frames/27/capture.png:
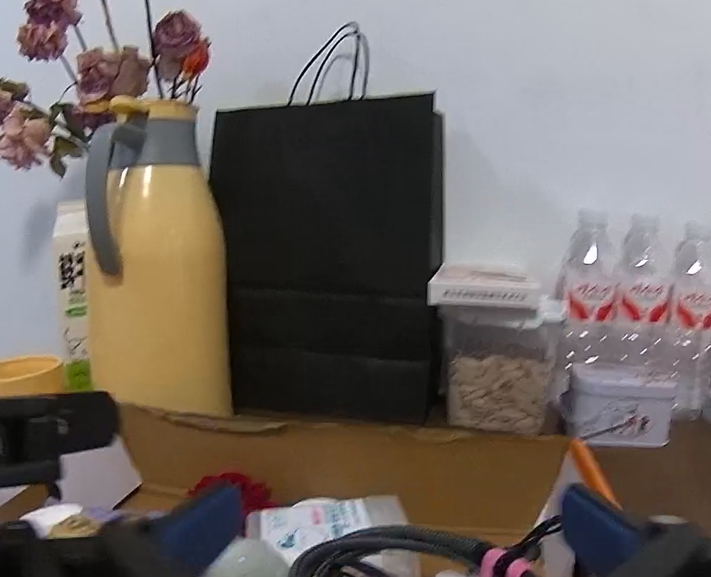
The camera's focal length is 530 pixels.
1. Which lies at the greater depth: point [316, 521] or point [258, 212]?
point [258, 212]
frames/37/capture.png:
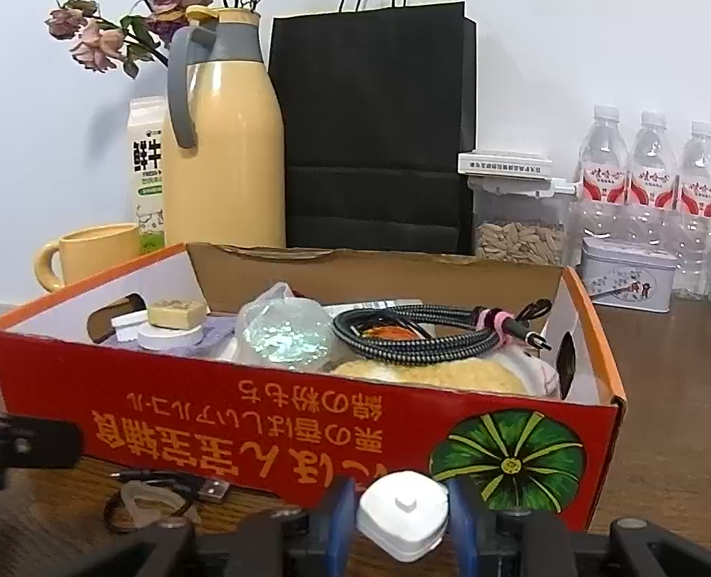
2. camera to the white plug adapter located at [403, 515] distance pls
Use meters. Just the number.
0.124
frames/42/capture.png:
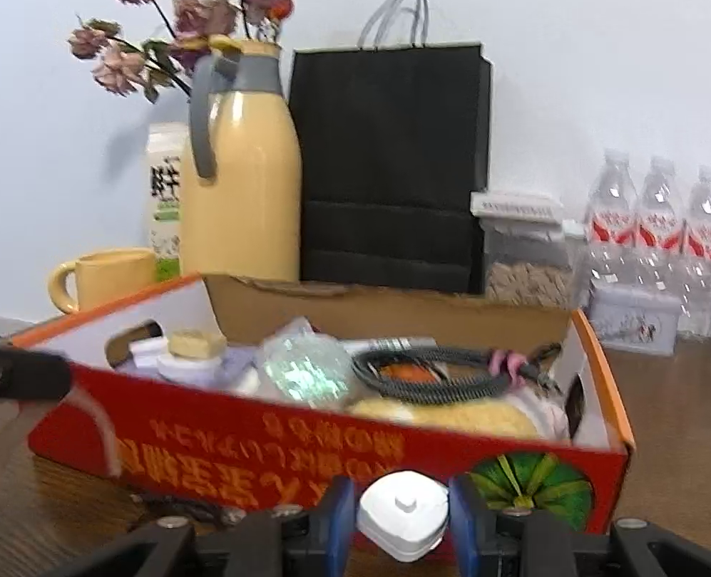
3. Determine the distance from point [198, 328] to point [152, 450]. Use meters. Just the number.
0.221
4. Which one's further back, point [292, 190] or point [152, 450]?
point [292, 190]
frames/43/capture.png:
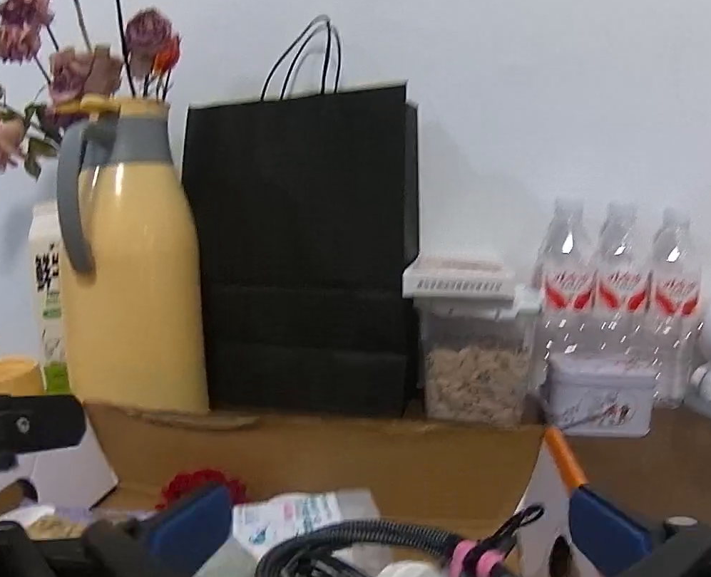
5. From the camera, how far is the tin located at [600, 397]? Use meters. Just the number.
0.448
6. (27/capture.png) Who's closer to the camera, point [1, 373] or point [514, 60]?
point [1, 373]
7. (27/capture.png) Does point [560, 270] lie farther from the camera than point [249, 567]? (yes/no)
yes
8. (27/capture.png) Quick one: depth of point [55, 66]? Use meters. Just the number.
0.732
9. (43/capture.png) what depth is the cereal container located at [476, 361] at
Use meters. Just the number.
0.477
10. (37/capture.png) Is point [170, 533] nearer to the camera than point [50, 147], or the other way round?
point [170, 533]
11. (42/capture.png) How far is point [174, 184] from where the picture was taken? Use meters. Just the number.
0.664
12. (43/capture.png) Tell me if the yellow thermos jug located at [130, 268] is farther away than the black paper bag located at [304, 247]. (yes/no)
no
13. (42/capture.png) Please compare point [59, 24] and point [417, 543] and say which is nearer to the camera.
point [417, 543]
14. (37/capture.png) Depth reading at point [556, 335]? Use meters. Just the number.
0.339
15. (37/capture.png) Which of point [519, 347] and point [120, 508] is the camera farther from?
point [519, 347]
